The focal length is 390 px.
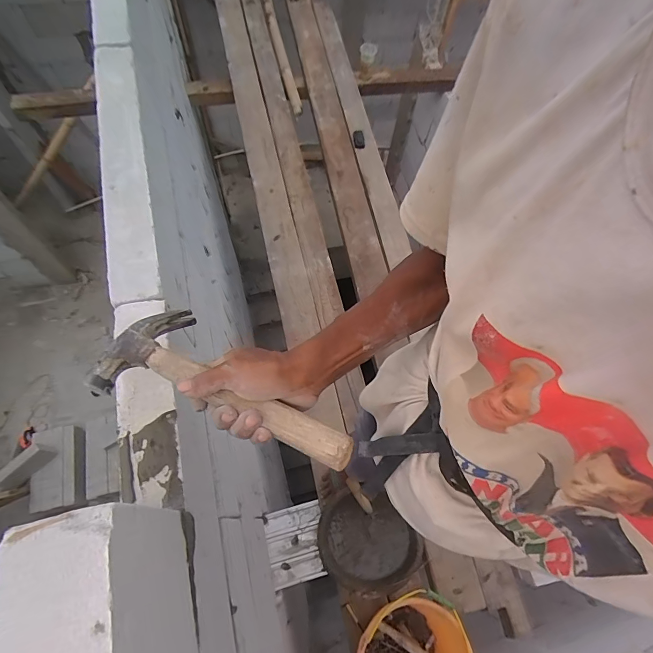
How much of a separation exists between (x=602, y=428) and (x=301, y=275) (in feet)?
4.715

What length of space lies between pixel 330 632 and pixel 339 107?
2853mm

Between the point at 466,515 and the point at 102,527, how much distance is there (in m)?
0.342

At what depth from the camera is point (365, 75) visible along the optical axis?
6.958 feet

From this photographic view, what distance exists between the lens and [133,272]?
589 millimetres

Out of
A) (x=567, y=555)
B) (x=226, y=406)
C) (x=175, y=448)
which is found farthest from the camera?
(x=175, y=448)

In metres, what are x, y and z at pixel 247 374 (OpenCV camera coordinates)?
(-0.076, 0.048, 0.373)

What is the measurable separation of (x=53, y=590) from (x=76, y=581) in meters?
0.013

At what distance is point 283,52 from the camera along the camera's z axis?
218.6cm

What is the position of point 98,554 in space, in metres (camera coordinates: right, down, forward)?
(-0.155, 0.155, 0.256)

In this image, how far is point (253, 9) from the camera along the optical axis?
2.285 metres

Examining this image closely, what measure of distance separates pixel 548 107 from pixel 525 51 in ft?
0.120

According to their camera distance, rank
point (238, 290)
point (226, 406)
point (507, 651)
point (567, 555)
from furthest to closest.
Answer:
point (238, 290) → point (507, 651) → point (226, 406) → point (567, 555)

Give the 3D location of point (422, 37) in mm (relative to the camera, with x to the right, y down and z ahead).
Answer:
(530, -1576, 2227)

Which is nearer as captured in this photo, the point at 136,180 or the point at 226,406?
the point at 226,406

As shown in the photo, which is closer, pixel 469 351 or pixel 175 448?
pixel 469 351

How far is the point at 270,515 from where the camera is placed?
4.210ft

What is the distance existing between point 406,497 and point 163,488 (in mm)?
297

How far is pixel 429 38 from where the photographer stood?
2.228 m

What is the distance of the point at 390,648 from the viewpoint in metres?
1.031

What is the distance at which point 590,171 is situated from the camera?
7.06 inches

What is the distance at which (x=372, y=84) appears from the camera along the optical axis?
2154 millimetres

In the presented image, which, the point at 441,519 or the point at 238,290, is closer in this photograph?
the point at 441,519
